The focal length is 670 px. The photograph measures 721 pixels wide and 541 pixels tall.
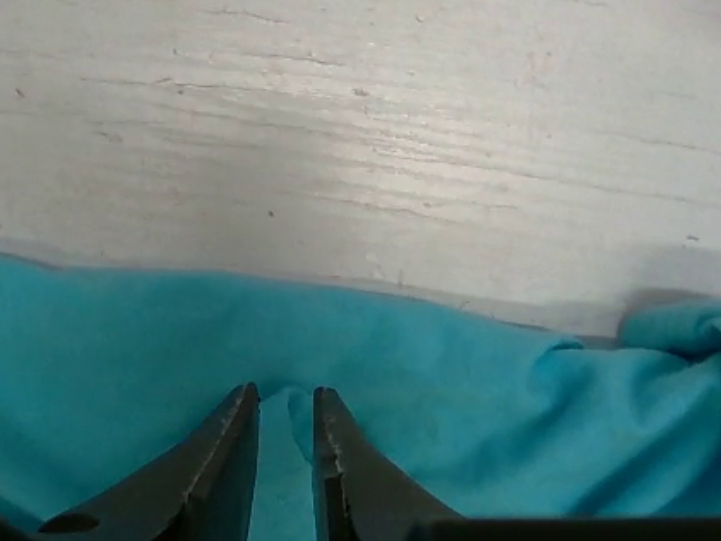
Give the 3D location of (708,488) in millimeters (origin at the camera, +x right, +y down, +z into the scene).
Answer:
(84, 53, 163)

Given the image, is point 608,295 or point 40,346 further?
point 608,295

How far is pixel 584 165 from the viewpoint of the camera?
0.185 meters

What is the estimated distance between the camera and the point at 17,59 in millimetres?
160

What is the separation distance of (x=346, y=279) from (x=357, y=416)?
0.119 ft

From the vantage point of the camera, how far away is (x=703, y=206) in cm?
19.1

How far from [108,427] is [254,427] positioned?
0.169ft

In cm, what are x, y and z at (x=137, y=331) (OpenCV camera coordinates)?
(-5.5, 1.5, 16.2)

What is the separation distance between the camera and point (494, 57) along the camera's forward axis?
0.177 m

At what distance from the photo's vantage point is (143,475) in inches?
3.55

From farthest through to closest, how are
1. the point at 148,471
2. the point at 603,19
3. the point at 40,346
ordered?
the point at 603,19 → the point at 40,346 → the point at 148,471

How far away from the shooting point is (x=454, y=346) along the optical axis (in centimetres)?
17.0

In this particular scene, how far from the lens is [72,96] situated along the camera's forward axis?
163 millimetres

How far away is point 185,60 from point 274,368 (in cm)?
7.9

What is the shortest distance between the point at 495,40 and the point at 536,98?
0.059 ft

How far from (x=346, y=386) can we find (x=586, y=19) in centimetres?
11.1

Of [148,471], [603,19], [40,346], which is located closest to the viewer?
[148,471]

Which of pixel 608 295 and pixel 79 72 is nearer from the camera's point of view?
pixel 79 72

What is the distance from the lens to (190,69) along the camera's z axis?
0.167 m

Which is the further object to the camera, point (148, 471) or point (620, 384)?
point (620, 384)

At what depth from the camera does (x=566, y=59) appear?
0.590ft

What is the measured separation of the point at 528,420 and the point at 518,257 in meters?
0.044

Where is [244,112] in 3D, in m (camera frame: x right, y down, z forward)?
(-0.029, -0.039, 0.170)
